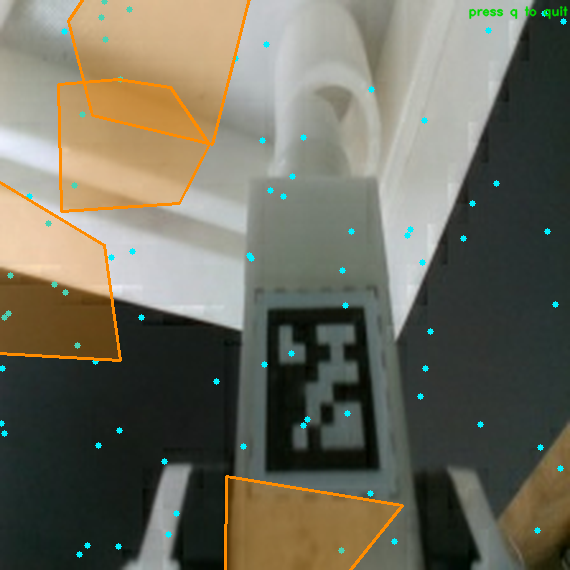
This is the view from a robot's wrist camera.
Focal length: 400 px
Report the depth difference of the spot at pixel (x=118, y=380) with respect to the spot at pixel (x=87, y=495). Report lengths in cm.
-4.2 cm
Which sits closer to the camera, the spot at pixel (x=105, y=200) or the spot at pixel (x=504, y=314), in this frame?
the spot at pixel (x=105, y=200)
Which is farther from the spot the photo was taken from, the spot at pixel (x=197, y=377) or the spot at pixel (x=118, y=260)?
the spot at pixel (x=197, y=377)
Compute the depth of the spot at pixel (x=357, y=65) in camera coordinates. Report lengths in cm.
12.1 cm
